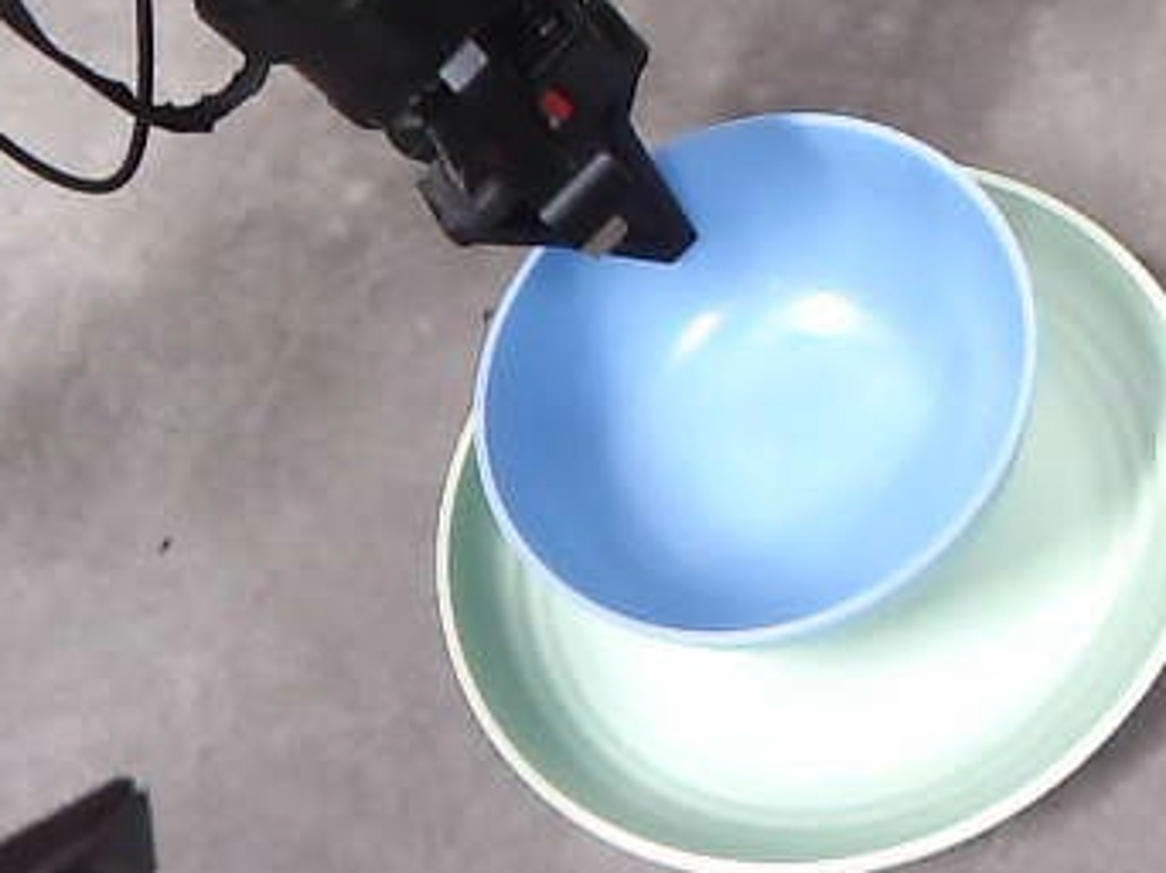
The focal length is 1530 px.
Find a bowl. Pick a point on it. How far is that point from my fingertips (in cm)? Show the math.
Where the fingertips would meet: at (693, 824), depth ≈ 12.3 cm
Bowl: at (758, 373), depth ≈ 41.4 cm
Forward = object depth - fingertip depth = 41.4 - 12.3 = 29.1 cm
Right of the fingertips ≈ 2.0 cm
Down from the fingertips ≈ -5.2 cm
Straight-line distance = √(forward² + right² + down²) = √(29.1² + 2.0² + (-5.2)²) = 29.6 cm
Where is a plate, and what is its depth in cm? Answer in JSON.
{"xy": [1099, 581], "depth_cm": 37.3}
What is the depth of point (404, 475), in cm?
45.4
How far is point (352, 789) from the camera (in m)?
0.411
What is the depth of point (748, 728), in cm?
38.2
